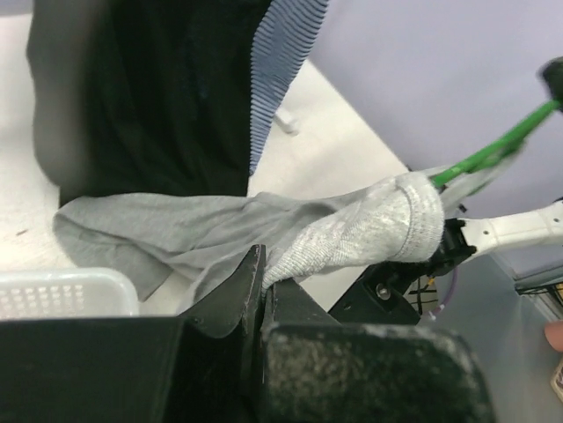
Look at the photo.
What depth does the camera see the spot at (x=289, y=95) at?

30.1 inches.

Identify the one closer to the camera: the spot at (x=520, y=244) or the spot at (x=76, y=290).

The spot at (x=76, y=290).

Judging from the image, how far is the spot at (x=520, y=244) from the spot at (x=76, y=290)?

24.6 inches.

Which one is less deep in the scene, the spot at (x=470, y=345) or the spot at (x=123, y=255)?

The spot at (x=123, y=255).

